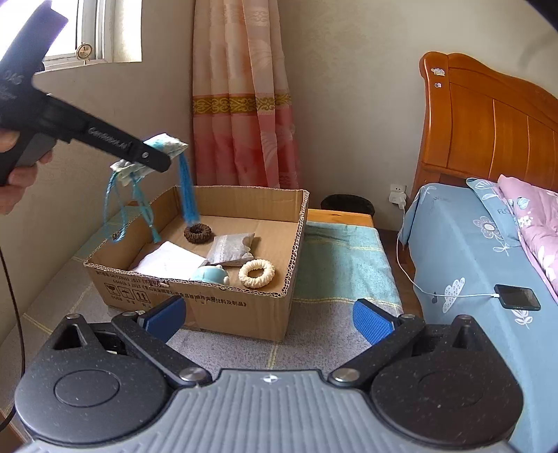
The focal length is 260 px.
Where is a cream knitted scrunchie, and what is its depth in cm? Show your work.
Location: (266, 277)
Endpoints: (238, 273), (274, 273)
Apparent span = 274 − 238 = 36 px
Real span ≈ 4.4 cm
Depth = focal length × real span / apparent span = 260 × 4.4 / 36 = 31.8 cm
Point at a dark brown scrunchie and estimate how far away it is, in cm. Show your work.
Location: (198, 233)
Endpoints: (185, 237), (211, 230)
Apparent span = √((211 − 185)² + (237 − 230)²) = 27 px
Real span ≈ 4.3 cm
Depth = focal length × real span / apparent span = 260 × 4.3 / 27 = 41.4 cm
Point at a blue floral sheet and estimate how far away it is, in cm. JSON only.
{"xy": [460, 253], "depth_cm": 59.8}
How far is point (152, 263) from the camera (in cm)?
33.7
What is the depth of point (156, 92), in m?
0.589
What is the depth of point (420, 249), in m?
0.891
